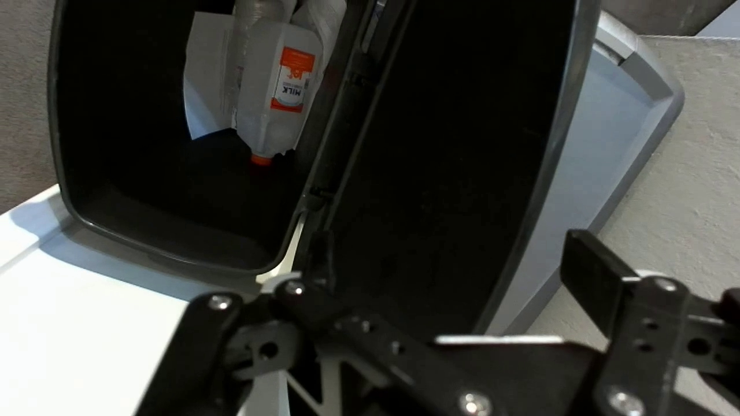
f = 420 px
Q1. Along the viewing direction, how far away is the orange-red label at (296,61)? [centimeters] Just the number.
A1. 70.3

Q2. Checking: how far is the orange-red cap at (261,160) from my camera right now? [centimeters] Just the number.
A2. 77.9

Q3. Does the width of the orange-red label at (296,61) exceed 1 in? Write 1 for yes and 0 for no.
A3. 1

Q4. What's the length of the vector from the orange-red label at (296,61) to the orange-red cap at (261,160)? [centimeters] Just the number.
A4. 19.1

